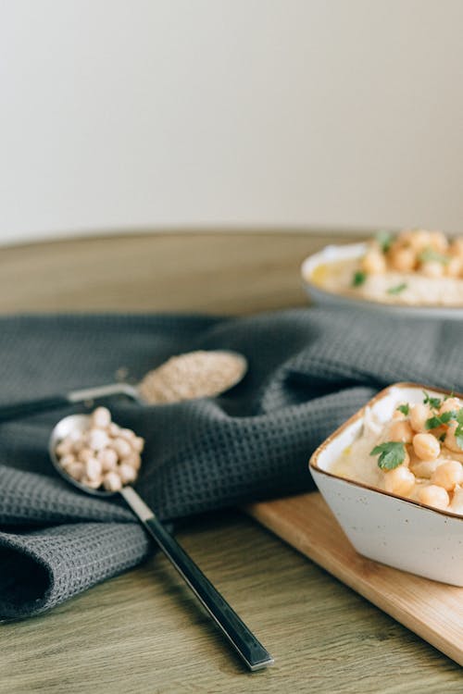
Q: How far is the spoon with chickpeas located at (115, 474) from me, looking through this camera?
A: Approximately 71.2 centimeters
